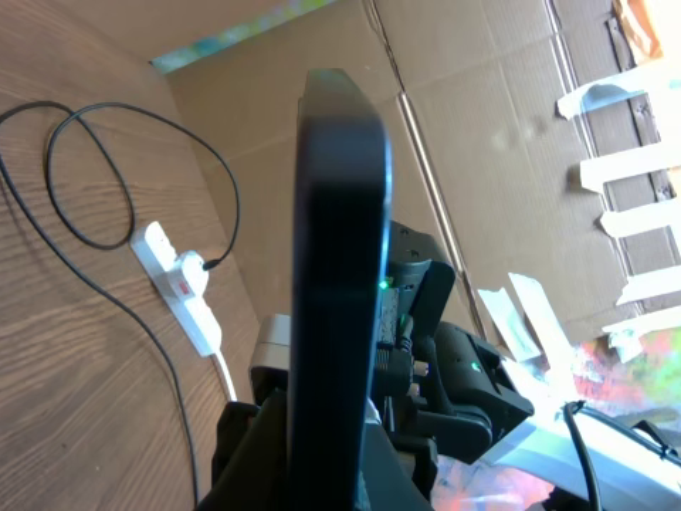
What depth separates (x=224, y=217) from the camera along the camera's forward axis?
0.993 meters

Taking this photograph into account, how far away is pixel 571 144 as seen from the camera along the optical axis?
0.947 m

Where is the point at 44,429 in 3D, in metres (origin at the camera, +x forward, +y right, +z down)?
(0.338, -0.231, 0.136)

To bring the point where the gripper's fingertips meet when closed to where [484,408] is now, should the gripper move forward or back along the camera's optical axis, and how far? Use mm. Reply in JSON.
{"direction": "forward", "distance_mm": 185}

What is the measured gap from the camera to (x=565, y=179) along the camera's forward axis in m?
0.957

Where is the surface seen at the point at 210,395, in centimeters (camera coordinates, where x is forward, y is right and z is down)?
(65.1, -18.8, 20.2)

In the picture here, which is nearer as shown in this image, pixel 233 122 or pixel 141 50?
pixel 141 50

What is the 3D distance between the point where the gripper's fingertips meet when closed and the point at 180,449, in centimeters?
50.2

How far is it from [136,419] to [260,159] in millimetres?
645

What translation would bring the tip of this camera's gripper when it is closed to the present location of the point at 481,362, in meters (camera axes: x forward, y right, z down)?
(0.210, 0.099, 0.035)

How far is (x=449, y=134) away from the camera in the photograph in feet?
3.126

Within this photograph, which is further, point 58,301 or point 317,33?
point 317,33

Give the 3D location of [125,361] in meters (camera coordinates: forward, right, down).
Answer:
(0.475, -0.231, 0.113)

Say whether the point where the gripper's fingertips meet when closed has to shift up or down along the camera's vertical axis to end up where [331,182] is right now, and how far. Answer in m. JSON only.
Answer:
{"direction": "up", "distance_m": 0.041}

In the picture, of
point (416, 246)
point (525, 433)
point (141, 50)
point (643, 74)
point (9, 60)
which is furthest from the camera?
point (643, 74)

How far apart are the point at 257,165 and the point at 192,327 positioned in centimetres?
45.6

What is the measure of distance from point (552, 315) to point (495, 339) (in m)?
0.125

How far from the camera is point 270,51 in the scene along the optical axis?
0.942 metres

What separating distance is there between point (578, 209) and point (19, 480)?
3.268 ft

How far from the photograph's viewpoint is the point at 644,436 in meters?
0.402

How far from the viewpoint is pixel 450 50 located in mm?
928

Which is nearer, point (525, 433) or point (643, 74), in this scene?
point (525, 433)

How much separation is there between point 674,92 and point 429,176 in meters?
0.479

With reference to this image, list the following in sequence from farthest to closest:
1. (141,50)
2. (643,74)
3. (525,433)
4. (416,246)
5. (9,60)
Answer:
(643,74)
(141,50)
(9,60)
(525,433)
(416,246)

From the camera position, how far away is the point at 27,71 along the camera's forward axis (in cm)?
46.7

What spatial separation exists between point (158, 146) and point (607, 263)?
0.903 m

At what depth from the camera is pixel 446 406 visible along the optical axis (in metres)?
0.270
